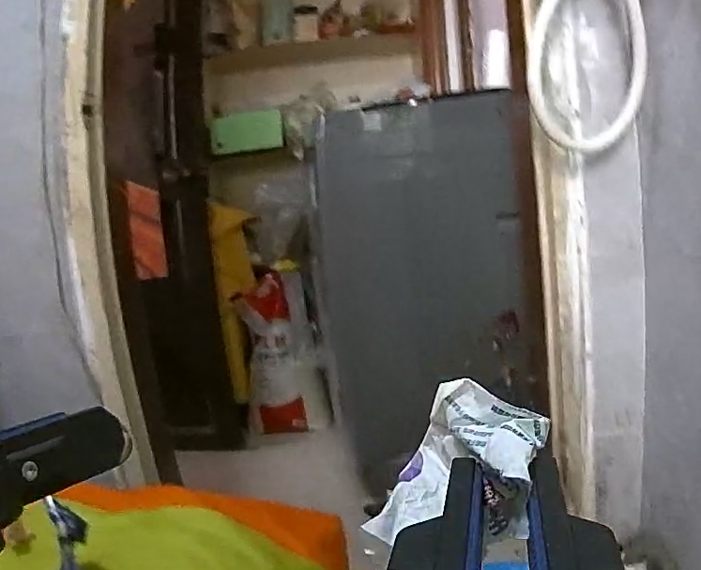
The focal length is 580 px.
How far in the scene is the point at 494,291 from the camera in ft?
3.92

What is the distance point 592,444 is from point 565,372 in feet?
0.44

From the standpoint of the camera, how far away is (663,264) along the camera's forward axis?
0.74 metres

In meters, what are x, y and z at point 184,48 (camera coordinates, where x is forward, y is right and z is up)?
(1.565, -0.521, 0.688)

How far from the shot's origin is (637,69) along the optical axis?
2.174ft

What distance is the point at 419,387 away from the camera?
47.34 inches

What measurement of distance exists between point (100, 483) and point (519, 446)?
0.87 meters

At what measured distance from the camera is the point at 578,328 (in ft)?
2.71

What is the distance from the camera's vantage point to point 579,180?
0.79 m

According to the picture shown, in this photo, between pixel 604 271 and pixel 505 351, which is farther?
pixel 505 351

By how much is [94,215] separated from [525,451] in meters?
0.81

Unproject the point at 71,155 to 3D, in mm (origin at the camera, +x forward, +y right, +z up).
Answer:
(768, -420, 190)

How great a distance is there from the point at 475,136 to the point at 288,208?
0.78 meters

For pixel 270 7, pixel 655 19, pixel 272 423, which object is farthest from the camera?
pixel 270 7

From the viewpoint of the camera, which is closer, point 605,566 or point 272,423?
point 605,566

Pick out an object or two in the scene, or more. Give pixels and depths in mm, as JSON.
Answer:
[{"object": "crumpled white wrapper", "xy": [477, 446], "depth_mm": 117}]

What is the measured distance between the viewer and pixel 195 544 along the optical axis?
13.72 inches

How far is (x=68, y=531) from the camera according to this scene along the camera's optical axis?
293 millimetres
